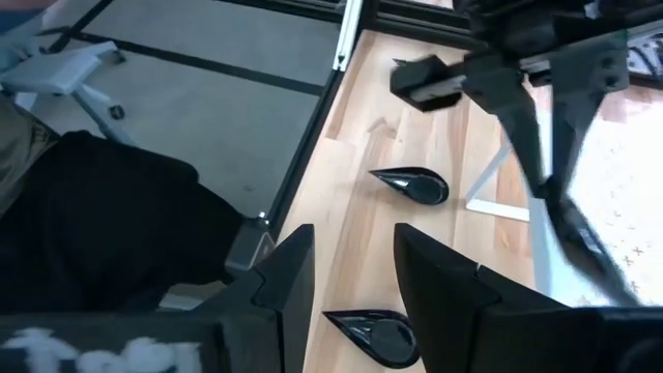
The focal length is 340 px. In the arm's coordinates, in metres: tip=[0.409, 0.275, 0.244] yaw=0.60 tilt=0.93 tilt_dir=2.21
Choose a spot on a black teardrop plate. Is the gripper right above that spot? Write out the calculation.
Black teardrop plate: at (376, 327)
Spot straight below the gripper: (355, 342)
Offset right in the image ≈ 0.020 m
Offset up in the image ≈ 0.013 m
Image right, in the arm's axes = (cos(yaw), sin(yaw)) = (cos(0.60), sin(0.60)) = (0.825, 0.565)
Image up, in the arm's axes = (-sin(yaw), cos(yaw)) = (-0.565, 0.825)
Move = offset right · image right + offset up · image up = 0.020 · (0.825, 0.565) + 0.013 · (-0.565, 0.825) = (0.009, 0.022) m
Target = tip + move = (0.409, 0.275) + (0.009, 0.022) = (0.418, 0.297) m
Distance to move = √(0.009² + 0.022²) = 0.024 m
Lined up (within 0.02 m)? 0.024 ≥ 0.02, so no
